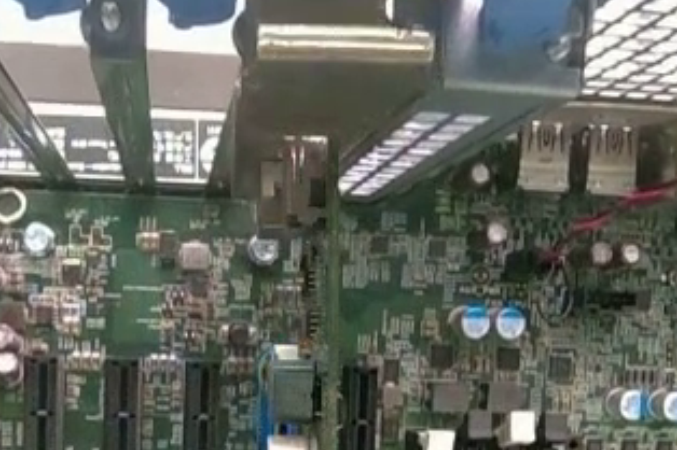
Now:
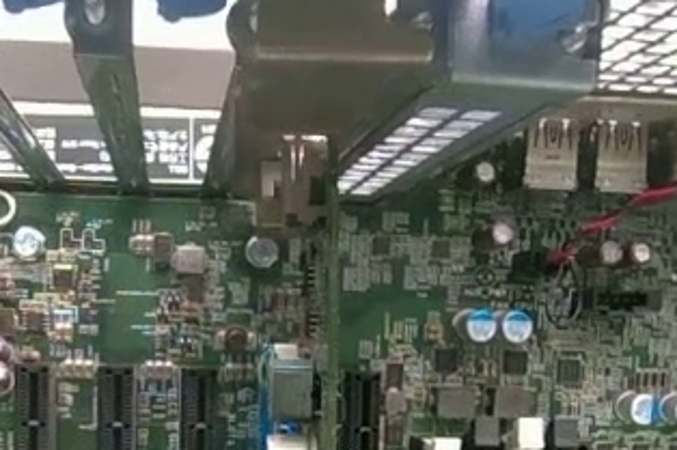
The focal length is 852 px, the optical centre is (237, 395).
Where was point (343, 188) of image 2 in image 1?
[343, 188]
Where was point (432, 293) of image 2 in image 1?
[428, 291]
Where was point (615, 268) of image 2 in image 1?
[606, 268]
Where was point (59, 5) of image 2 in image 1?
[76, 12]
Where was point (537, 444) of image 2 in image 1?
[529, 437]
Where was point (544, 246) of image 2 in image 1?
[537, 246]
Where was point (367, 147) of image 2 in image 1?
[366, 149]
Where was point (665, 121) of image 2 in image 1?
[655, 126]
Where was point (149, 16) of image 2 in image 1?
[162, 23]
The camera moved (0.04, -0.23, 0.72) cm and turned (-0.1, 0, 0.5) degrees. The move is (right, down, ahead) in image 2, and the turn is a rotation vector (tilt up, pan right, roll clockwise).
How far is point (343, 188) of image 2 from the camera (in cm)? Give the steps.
In image 1: (343, 188)
Lens distortion: small
Without the rotation = (343, 188) rotated by (0.1, 0, -0.5) degrees = (341, 186)
Disparity in x = 341 - 343 = -2 px, too small to triangulate
Depth by eye ≈ 19.3 cm
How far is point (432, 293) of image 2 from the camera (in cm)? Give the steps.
In image 1: (428, 291)
Lens distortion: small
Without the rotation = (428, 291) rotated by (0.1, 0, -0.5) degrees = (427, 288)
Disparity in x = 427 - 432 = -5 px, too small to triangulate
Depth by eye ≈ 22.0 cm
